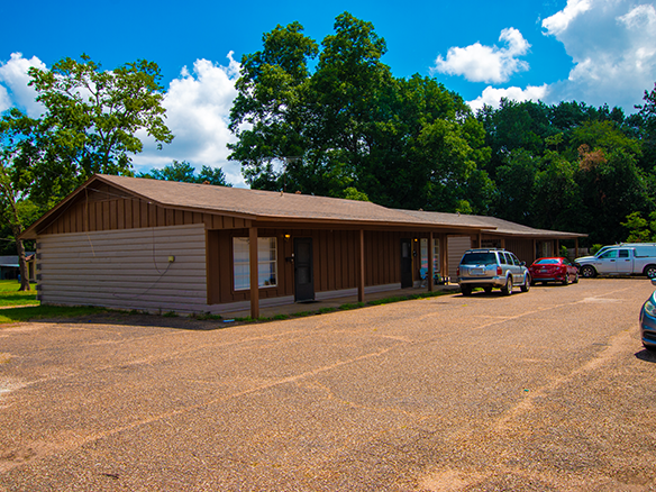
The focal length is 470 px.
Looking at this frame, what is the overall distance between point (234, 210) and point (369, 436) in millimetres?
8498

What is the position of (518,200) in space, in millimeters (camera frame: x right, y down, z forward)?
(18590, -4443, 45870)

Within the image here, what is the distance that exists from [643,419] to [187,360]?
6239mm

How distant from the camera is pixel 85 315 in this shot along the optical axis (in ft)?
47.5

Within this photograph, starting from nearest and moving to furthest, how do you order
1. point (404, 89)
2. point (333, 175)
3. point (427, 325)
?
point (427, 325) < point (333, 175) < point (404, 89)

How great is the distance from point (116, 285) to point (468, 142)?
122ft

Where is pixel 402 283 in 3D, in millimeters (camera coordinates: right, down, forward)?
(3374, 1696, 21319)

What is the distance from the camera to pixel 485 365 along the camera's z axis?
6.72 metres

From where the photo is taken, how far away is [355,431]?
14.4 ft

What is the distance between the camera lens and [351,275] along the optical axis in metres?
18.5

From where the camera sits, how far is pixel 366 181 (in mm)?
37034

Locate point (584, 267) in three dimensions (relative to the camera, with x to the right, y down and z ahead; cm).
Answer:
(1485, 127, 2711)

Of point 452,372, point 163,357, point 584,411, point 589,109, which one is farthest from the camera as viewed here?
point 589,109

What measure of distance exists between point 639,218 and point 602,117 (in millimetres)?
44004

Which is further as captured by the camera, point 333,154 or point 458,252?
point 333,154

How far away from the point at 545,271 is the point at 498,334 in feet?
47.5

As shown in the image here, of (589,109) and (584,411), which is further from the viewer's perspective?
(589,109)

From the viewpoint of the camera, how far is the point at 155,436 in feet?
14.6

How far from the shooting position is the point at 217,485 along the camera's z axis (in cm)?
344

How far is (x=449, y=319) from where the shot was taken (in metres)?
11.5

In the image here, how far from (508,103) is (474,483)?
6339cm

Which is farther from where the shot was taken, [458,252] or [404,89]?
[404,89]

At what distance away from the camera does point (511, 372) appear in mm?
6332
